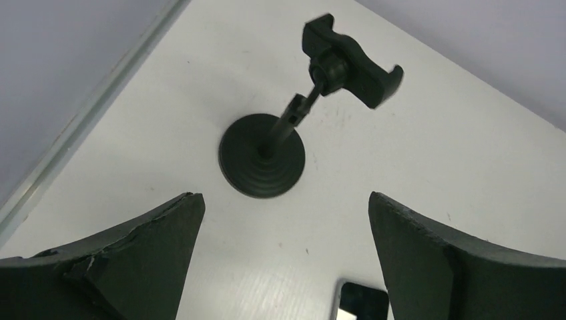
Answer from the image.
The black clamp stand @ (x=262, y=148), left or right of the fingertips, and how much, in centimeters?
left: 2.9 centimeters

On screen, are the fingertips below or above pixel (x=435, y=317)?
above

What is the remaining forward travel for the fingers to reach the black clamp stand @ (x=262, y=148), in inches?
~6.3 inches

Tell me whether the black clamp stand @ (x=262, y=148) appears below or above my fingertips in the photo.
above

